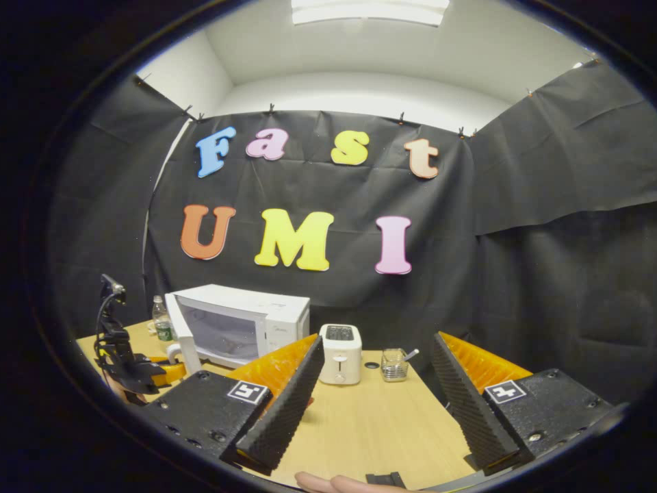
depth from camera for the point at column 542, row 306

45.9 cm

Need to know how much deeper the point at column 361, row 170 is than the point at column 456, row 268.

14.3 cm

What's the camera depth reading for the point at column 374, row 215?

104.4 cm

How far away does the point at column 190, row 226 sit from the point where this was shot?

99.7 cm

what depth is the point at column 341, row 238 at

103.3 cm

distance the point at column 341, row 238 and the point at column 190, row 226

80.6 cm

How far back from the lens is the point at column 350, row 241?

102.6 cm

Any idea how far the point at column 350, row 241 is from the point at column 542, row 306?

88.3 cm

